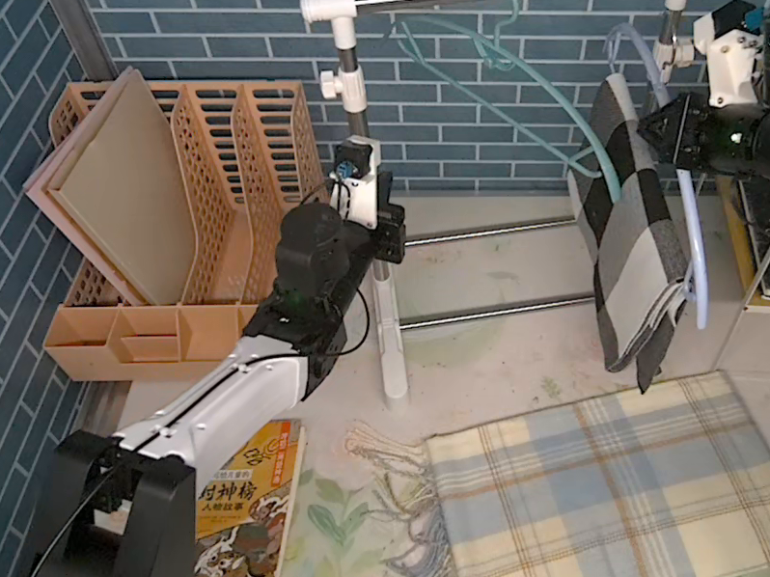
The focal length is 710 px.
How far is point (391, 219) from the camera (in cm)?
74.8
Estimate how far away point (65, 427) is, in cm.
99.7
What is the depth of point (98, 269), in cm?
91.6
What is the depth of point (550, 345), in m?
1.044
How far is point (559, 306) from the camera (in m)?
1.045
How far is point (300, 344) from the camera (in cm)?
63.3
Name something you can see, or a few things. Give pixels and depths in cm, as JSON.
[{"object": "beige flat board", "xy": [132, 201], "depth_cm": 96.9}, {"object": "yellow blue plaid scarf", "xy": [583, 508], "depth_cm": 87.9}, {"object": "orange plastic file organizer", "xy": [225, 182], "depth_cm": 113.0}]
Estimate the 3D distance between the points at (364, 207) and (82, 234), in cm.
39.2
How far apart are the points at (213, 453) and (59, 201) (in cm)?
47.9
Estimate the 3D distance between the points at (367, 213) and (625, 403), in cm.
46.1
